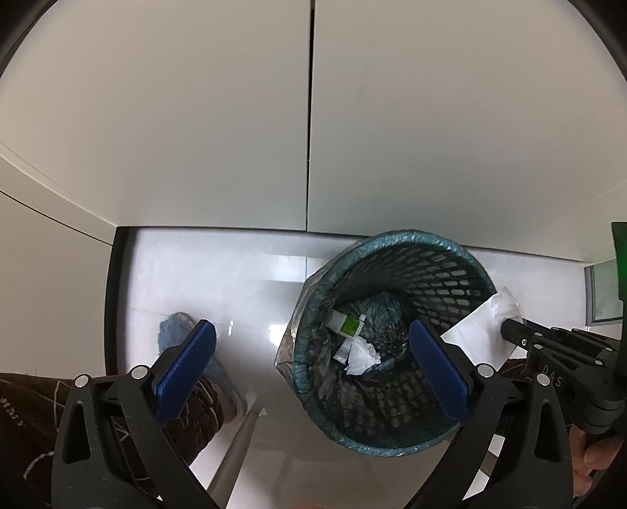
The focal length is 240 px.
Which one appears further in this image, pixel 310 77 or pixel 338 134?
pixel 338 134

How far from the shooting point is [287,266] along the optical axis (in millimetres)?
503

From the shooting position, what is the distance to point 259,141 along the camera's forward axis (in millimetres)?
181

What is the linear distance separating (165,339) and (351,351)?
389 millimetres

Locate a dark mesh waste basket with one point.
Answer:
[396, 236]

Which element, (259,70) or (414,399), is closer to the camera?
(259,70)

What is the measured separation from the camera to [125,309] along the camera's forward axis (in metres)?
0.471

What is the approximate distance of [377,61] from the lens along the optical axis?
9.8 centimetres

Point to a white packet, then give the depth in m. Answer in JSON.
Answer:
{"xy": [482, 333], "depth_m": 0.158}

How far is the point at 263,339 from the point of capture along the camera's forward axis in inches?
18.82

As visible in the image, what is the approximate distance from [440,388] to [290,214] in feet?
0.981

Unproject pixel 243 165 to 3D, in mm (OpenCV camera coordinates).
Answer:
(-66, -91, 218)

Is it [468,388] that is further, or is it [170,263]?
[170,263]

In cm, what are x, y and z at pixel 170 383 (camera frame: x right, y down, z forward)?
(-4.9, 4.4, 6.5)

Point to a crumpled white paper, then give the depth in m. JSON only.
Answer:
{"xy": [363, 354], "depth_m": 0.448}

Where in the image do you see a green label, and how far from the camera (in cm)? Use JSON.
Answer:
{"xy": [347, 323], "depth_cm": 43.8}

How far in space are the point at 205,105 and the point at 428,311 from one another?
439mm

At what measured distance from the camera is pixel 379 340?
46.8cm

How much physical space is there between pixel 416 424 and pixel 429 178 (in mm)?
311

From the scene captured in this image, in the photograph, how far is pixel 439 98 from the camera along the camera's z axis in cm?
11.4

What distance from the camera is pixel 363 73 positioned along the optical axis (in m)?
0.109
